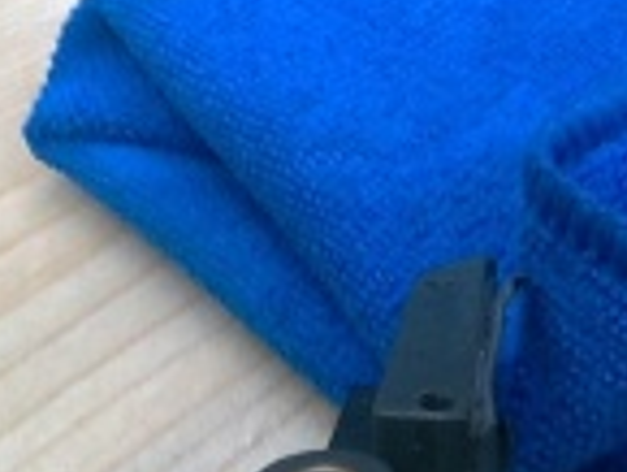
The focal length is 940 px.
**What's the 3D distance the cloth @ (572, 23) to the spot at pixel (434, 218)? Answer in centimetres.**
about 6.1 centimetres

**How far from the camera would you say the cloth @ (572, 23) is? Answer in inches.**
about 6.1 inches

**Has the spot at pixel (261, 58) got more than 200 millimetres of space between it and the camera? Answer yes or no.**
no

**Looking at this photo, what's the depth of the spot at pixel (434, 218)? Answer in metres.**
about 0.114 metres

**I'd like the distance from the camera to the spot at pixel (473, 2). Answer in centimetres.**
about 15.8 centimetres

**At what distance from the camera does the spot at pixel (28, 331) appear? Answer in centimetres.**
about 15.5 centimetres

